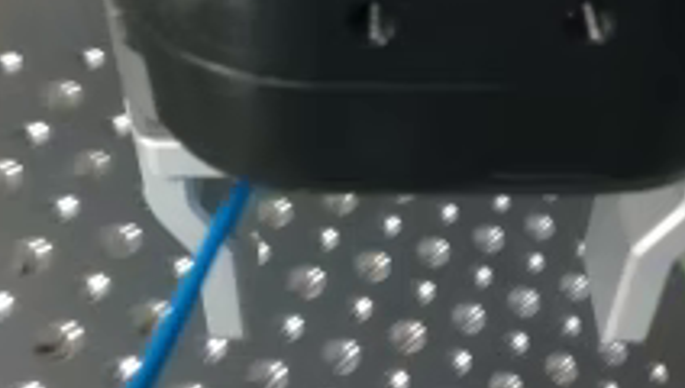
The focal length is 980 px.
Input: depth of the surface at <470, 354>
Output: The depth is 237 millimeters.
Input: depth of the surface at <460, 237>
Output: The depth is 259 millimeters.
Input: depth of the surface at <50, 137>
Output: The depth is 223 millimeters.
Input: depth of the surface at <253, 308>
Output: The depth is 219 millimeters.
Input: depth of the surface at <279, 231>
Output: The depth is 235 millimeters.
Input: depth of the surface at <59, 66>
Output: The depth is 236 millimeters.
